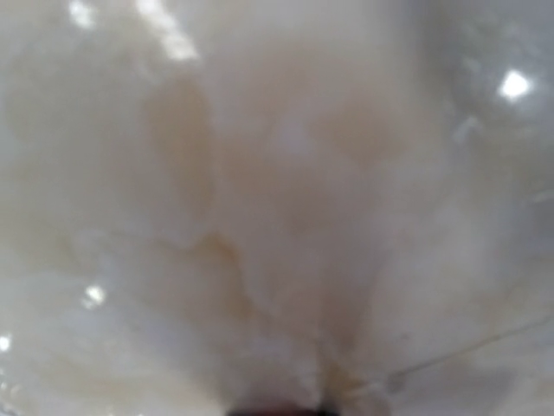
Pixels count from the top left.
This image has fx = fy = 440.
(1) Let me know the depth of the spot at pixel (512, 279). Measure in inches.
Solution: 2.4 in.
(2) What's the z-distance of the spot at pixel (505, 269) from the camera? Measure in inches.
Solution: 2.4 in.
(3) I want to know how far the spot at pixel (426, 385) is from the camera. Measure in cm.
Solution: 8.0 cm.
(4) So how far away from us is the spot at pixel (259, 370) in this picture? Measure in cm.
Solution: 7.9 cm.
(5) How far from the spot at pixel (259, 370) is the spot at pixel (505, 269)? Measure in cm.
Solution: 4.7 cm.
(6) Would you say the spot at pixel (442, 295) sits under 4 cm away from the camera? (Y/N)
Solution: N.
